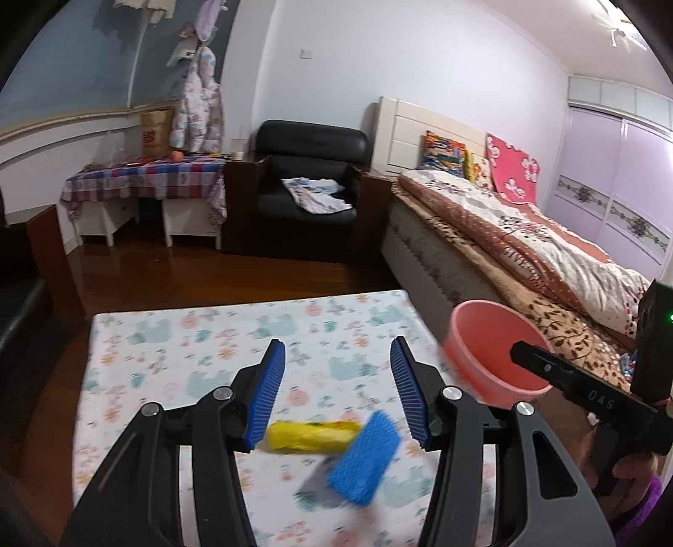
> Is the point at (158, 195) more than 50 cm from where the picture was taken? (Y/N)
Y
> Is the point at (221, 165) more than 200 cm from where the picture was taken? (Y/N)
N
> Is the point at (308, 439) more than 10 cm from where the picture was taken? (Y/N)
Y
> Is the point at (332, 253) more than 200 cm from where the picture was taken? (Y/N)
N
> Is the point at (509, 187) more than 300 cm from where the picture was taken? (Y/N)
N
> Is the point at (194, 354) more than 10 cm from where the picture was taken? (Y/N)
Y
